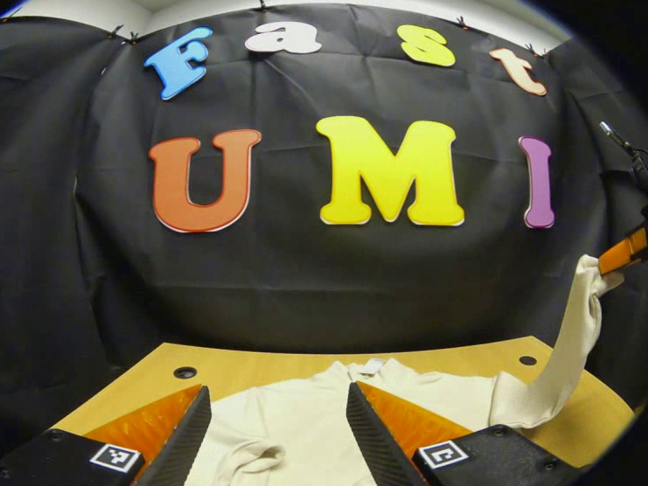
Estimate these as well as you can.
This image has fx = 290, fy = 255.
In this image, the depth of the point at column 139, row 127 is roughly 59.1 centimeters.
Relative to the camera, the wooden table @ column 223, row 372 is deeper than the point at column 372, row 416 by 39.6 centimeters.
The 3D distance between the wooden table @ column 223, row 372 and the cream garment @ column 302, row 477 comes to 33.8 centimeters.
From the lens, the cream garment @ column 302, row 477 is about 21.8 centimeters away.
The point at column 203, row 275 is more remote from the camera than the point at column 275, row 424 by 28.9 centimeters.
From where the picture was taken, the point at column 171, row 121 is about 60.4 centimeters away.
In camera coordinates, the point at column 478, row 374 has a depth of 47.1 centimeters.
distance from the point at column 372, row 416 to the point at column 139, row 127 is roughly 85.2 centimeters
